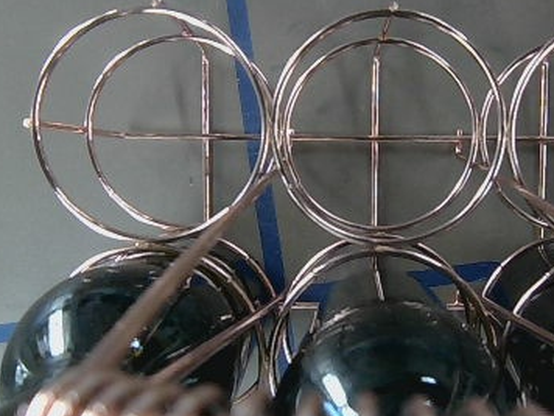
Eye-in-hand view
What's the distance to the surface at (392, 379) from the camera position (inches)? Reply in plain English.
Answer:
Somewhere near 5.8 in.
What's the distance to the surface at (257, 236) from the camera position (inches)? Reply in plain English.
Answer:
Somewhere near 15.0 in.
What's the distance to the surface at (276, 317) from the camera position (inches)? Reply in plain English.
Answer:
Somewhere near 13.9 in.
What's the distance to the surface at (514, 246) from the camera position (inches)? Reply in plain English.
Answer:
Somewhere near 14.3 in.
